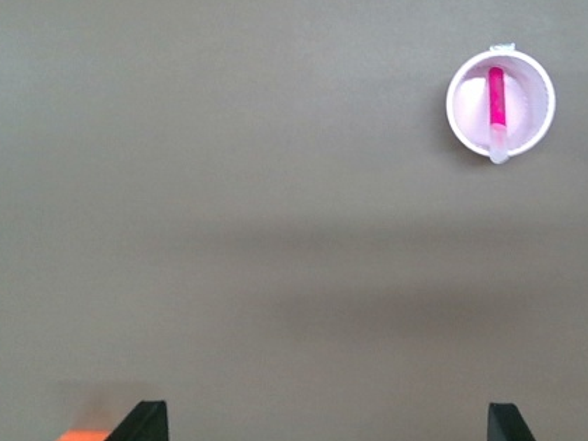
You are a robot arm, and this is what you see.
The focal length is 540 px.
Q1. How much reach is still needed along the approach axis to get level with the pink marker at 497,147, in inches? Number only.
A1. 11.6

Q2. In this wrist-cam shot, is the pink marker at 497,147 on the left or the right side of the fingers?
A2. right

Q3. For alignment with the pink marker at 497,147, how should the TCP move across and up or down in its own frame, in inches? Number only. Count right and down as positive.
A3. [4.7, -3.5]

